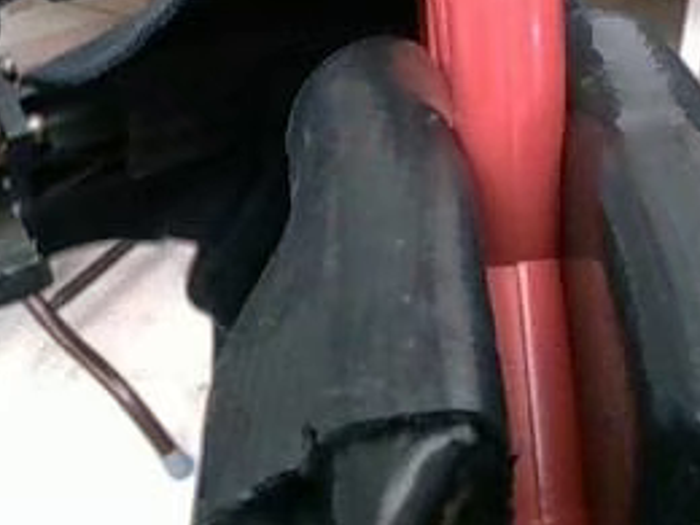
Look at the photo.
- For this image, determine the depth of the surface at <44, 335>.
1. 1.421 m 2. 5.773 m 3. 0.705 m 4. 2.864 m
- 1.
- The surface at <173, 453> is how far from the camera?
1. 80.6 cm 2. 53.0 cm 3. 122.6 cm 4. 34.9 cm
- 3.
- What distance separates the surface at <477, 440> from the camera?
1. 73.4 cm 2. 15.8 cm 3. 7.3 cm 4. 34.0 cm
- 3.
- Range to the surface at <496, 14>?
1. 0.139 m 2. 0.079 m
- 2.
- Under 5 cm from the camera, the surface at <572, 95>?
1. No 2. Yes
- 1.
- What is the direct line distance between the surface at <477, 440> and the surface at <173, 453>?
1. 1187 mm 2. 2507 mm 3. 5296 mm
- 1.
